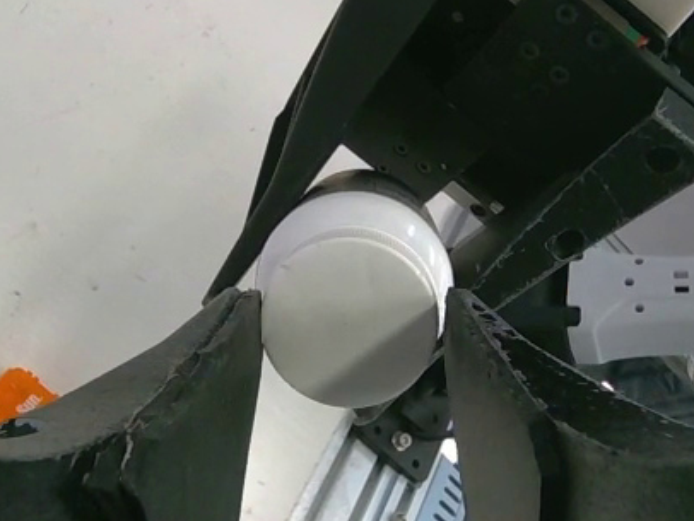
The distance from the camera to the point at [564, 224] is 7 in.
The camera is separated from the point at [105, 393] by 3 in.
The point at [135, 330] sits 16 in from the camera.
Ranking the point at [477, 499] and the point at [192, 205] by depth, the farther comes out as the point at [192, 205].
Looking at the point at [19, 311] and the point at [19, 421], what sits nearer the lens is the point at [19, 421].
